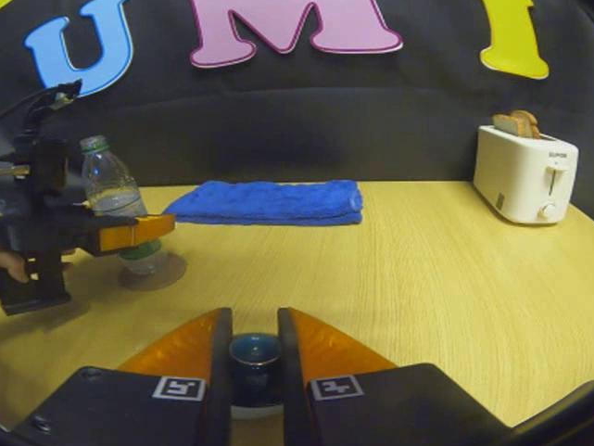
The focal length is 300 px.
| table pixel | (x=418, y=282) |
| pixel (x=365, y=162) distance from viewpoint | 57.9 centimetres |
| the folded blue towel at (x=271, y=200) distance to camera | 51.9 centimetres |
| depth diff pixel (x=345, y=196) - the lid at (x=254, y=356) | 39.0 centimetres |
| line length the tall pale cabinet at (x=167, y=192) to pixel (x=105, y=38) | not in frame |
